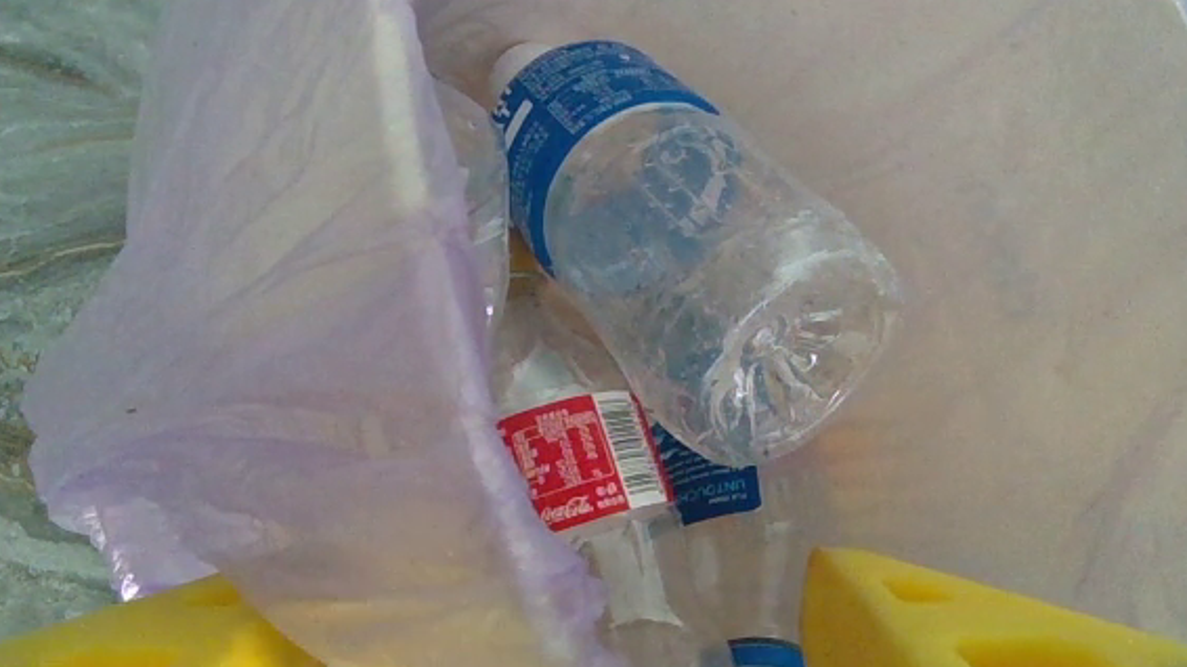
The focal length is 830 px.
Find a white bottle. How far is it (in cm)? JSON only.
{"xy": [741, 303], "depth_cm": 16.5}
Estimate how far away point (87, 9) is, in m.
0.348
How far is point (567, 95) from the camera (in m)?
0.211
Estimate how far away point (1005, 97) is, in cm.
25.0
